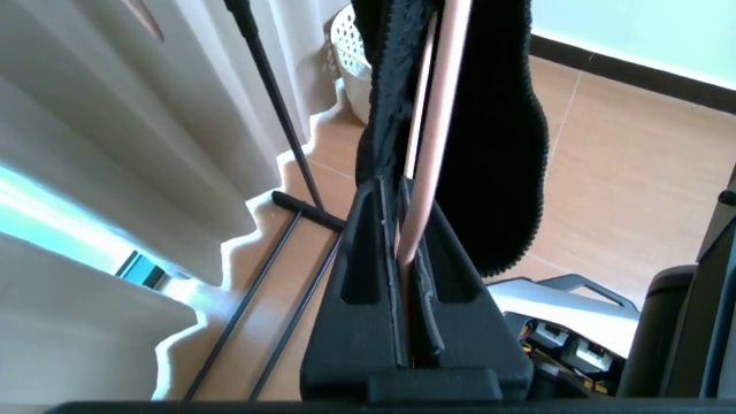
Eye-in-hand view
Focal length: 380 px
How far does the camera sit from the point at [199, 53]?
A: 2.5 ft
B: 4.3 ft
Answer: A
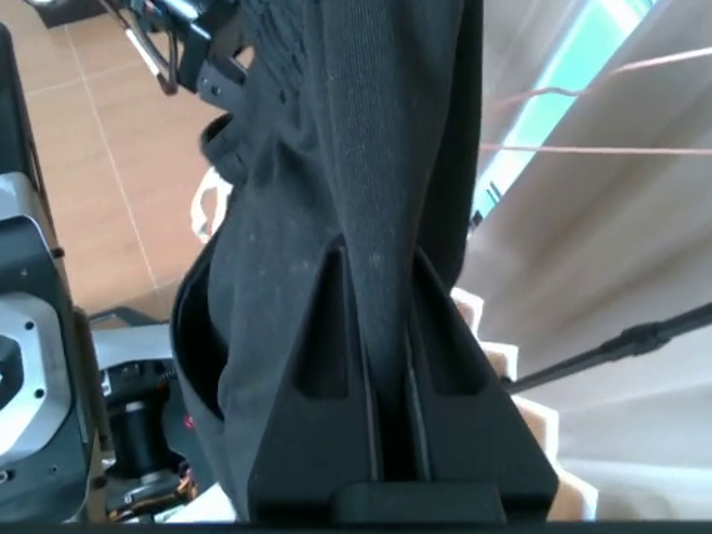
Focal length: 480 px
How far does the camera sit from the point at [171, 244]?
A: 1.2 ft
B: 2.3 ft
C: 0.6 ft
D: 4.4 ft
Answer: D
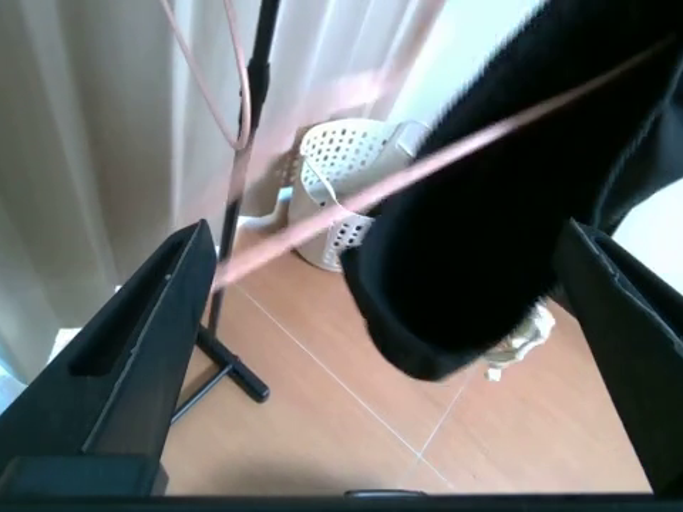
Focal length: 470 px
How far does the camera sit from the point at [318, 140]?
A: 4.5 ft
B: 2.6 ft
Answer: A
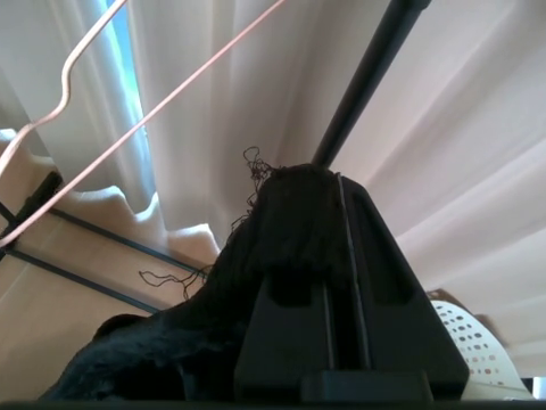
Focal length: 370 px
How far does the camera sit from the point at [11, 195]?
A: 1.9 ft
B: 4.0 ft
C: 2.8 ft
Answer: B
